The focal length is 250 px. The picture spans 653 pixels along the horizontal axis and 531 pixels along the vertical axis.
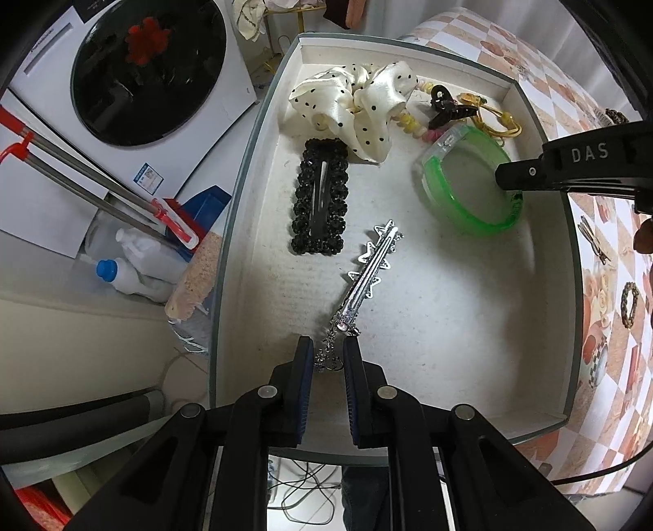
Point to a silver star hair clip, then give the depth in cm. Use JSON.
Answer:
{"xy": [374, 262], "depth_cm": 13.0}

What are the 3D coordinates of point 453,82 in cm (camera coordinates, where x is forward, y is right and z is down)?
(16.0, 11.6, -18.4)

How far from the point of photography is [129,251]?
52.3 cm

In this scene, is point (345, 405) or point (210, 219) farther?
point (210, 219)

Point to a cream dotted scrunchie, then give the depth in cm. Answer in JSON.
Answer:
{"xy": [351, 106], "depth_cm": 11.0}

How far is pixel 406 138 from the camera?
0.147 m

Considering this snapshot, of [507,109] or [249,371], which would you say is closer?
[249,371]

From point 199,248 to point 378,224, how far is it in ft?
0.386

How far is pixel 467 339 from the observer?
12.6 cm

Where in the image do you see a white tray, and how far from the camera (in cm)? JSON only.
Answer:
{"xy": [236, 228], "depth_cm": 11.7}

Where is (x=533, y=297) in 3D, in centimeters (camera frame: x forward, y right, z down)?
(12.9, 13.8, 1.3)

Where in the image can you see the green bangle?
(440, 192)

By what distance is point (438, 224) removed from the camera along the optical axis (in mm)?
137

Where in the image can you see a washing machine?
(142, 69)

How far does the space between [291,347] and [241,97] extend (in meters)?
0.978

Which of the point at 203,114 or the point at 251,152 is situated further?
the point at 203,114

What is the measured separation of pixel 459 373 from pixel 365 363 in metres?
0.070

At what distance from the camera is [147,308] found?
57.9 centimetres

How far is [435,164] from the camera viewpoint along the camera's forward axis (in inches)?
4.81

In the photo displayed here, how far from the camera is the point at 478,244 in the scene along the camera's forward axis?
0.442 ft

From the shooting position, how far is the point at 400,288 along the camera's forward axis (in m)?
0.131

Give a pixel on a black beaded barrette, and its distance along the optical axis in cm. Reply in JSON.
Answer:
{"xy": [320, 199], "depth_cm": 13.3}

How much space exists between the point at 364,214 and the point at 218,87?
83.9 centimetres
